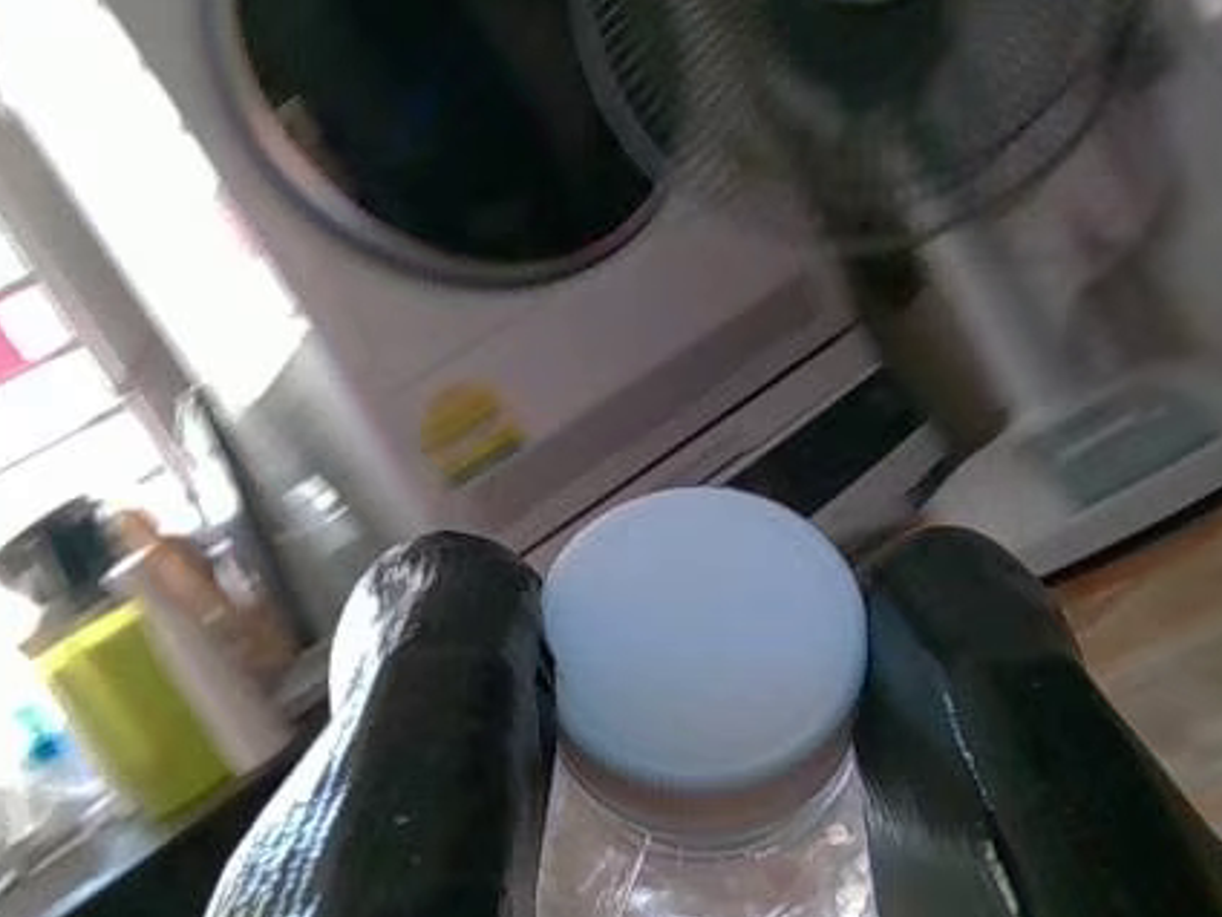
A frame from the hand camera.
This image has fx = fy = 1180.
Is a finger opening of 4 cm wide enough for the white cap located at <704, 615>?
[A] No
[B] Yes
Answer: B
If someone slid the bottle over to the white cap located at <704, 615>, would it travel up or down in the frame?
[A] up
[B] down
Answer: A
